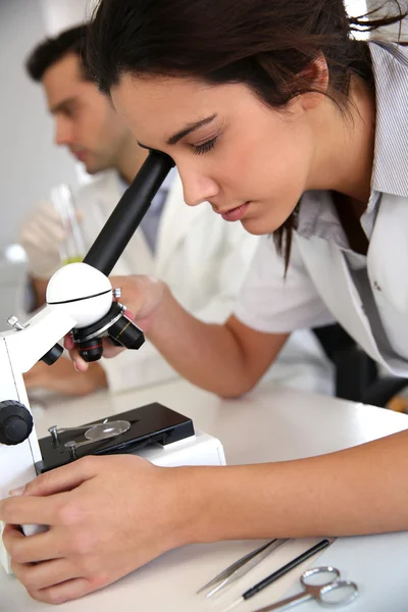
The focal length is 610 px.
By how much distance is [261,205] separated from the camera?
2.87ft

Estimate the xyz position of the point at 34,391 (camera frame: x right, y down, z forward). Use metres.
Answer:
(-0.42, 0.21, 1.51)

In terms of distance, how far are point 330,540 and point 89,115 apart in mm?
1556

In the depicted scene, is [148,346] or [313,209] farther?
[148,346]

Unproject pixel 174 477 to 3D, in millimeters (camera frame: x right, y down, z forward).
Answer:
(-33, 193, 688)

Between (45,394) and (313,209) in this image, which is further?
(45,394)

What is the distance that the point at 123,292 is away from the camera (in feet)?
3.44

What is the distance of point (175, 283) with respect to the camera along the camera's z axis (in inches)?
68.7

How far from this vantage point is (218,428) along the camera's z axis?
3.53 feet

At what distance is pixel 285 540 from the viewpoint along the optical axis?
2.32ft

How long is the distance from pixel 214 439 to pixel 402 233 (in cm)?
40

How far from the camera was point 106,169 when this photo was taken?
6.54 ft

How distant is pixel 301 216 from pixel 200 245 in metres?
0.69

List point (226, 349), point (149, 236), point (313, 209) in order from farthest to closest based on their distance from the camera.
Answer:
point (149, 236) → point (226, 349) → point (313, 209)

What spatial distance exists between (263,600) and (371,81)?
722 mm

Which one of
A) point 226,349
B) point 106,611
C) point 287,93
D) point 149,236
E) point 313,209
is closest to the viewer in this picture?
point 106,611

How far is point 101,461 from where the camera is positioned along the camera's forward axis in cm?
69

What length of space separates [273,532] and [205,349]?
1.92 feet

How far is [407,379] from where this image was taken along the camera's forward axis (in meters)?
1.34

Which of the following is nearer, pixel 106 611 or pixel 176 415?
pixel 106 611

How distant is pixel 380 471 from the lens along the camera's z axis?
677 millimetres

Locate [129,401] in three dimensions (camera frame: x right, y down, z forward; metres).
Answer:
(-0.16, 0.21, 1.34)

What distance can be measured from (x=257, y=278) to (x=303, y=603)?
2.45 ft
